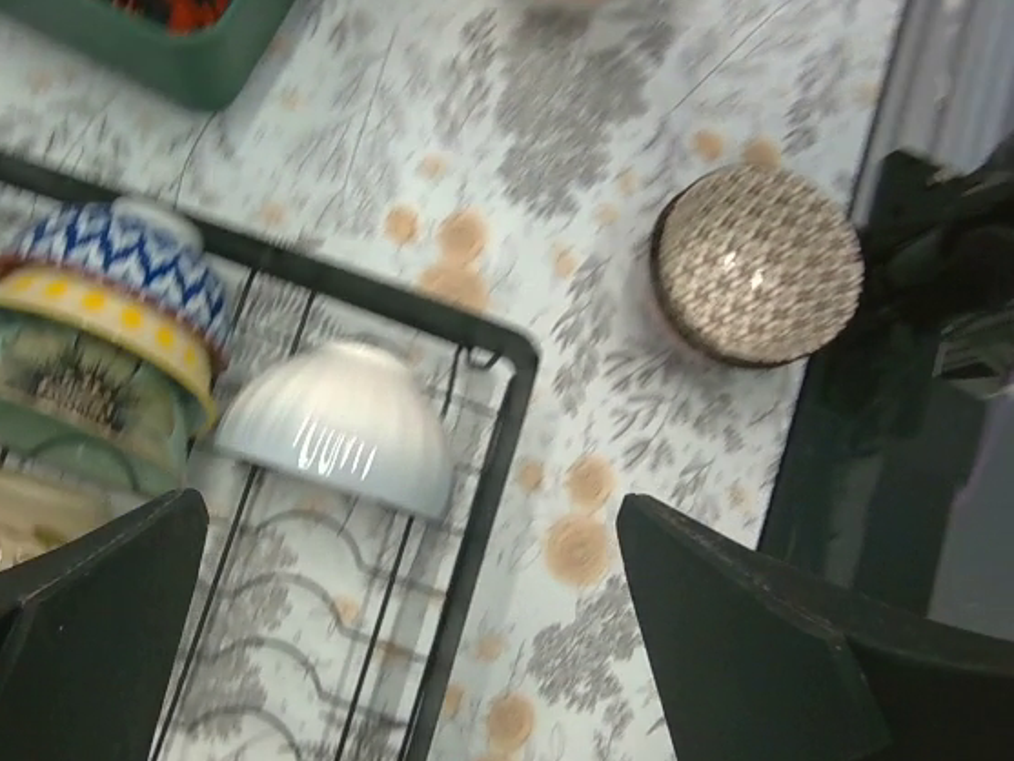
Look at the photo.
If this photo were cut into a left photo and a right photo, which one, right or left, would the green compartment tray at x=202, y=68 mostly be missing from?
Answer: right
If one sentence says the yellow-rimmed bowl at x=44, y=292 is not left of centre and another says the yellow-rimmed bowl at x=44, y=292 is not right of centre, which sentence is correct, the second or the first?
Answer: the second
Which way does the white bowl at x=335, y=416 travel if it's shoved outward, away from the photo's middle, right or left?
Answer: left
Say someone nudges the yellow-rimmed bowl at x=44, y=292 straight away from the middle of the picture. Would it slide left or right?
Answer: left
